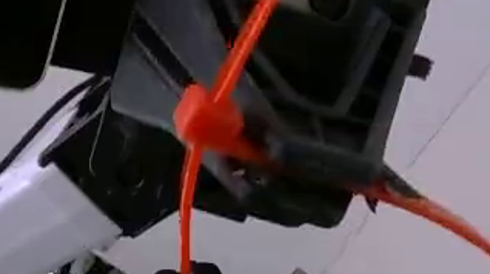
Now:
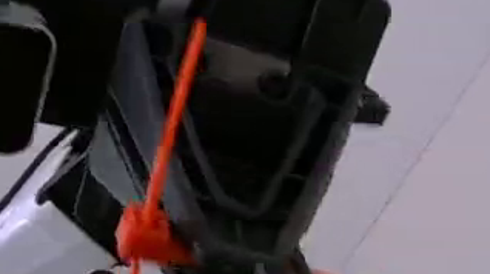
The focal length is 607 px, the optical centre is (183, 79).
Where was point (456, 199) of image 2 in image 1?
[465, 189]
